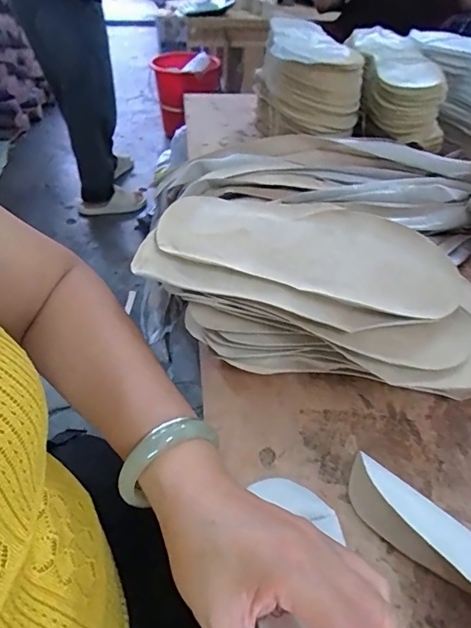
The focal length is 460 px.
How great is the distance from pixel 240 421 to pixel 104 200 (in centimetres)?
166.3

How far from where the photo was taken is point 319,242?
381mm

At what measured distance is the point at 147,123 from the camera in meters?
2.67

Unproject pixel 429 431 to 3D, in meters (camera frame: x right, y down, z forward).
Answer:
(0.152, 0.092, 0.360)

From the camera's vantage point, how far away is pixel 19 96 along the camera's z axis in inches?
90.19

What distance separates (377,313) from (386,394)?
0.271 ft

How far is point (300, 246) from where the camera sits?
1.247ft

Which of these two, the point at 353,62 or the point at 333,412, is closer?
the point at 333,412

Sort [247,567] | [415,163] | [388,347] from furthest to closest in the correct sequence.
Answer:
[415,163] > [388,347] > [247,567]

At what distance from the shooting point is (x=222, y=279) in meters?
0.37

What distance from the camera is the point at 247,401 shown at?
371 millimetres

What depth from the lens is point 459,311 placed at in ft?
1.13

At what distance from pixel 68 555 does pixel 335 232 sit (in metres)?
0.30

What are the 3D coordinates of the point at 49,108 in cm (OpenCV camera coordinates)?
(-100.1, -110.3, 246.6)

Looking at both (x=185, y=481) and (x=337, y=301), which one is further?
(x=337, y=301)

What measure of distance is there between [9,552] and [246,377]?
215 mm

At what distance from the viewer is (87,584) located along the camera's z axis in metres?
0.28

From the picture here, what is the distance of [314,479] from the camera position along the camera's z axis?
12.91 inches

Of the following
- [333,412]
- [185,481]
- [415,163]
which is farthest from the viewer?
[415,163]

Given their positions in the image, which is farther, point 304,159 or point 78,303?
point 304,159

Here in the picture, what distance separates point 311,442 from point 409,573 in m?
0.10

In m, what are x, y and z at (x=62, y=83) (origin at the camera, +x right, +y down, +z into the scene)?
(-0.587, -0.783, 1.561)

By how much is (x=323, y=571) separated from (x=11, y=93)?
263.5 cm
